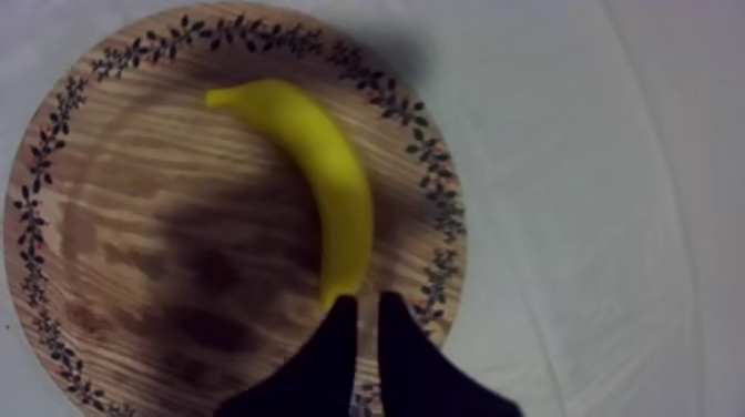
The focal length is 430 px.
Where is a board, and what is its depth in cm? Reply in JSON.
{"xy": [122, 222], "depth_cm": 22.5}
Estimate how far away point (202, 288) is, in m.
0.241
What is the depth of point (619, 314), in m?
0.340
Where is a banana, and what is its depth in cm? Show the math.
Position in the image: (320, 183)
Endpoints: (254, 82), (365, 277)
Size in pixels = √((365 - 254)² + (277 - 82)²) = 224 px
True size ≈ 12.6 cm
Depth = focal length · true size / size in pixels = 430 · 12.6 / 224 = 24.2 cm
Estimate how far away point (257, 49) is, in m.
0.238
